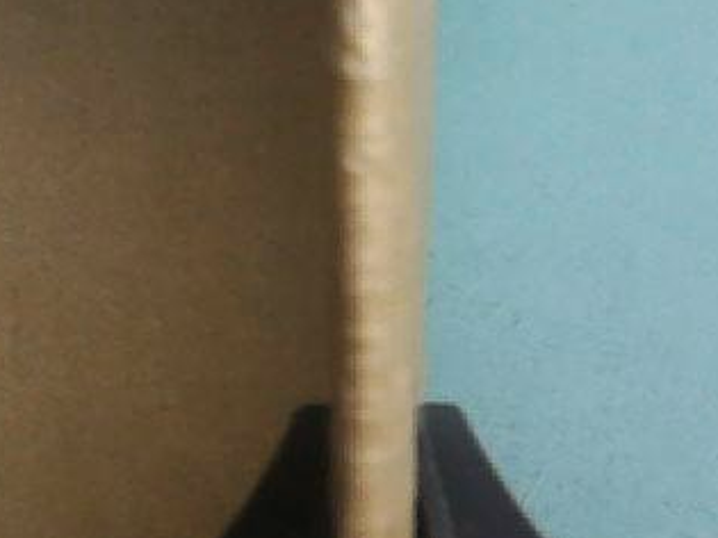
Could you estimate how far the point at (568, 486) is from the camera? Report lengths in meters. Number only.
0.388
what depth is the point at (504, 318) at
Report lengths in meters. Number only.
0.405
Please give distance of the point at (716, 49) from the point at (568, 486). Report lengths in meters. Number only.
0.178
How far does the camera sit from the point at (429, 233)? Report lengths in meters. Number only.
0.413
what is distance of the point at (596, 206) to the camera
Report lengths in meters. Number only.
0.416
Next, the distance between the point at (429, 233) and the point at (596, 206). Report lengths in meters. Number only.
0.063
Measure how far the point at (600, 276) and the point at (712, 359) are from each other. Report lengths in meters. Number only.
0.047
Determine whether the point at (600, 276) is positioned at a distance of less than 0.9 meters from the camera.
yep
